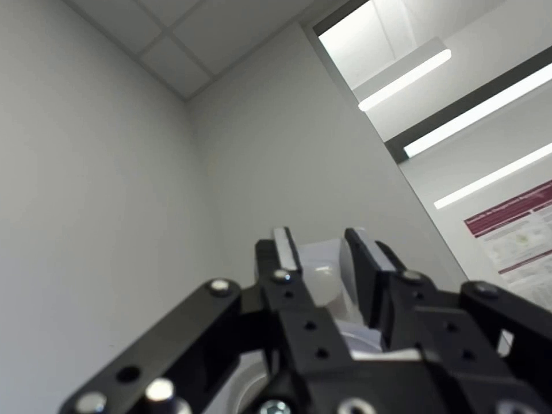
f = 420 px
[INFO] depth reading for the surface at <296, 199> (cm): 113.5
[INFO] nearer item, the surface at <384, 211> vs the surface at <248, 94>: surface at <384, 211>
[INFO] distance from camera to the surface at <301, 84> (cm): 128.2
[INFO] depth reading for the surface at <338, 109> (cm): 118.3
[INFO] the surface at <92, 19> distance from viewpoint (cm): 114.5
[INFO] est. distance the surface at <248, 94> to the surface at <296, 199> (cm): 44.1
[INFO] the surface at <229, 184> depth (cm): 126.2
[INFO] line length the surface at <92, 19> to the surface at <229, 184> (cm): 60.2
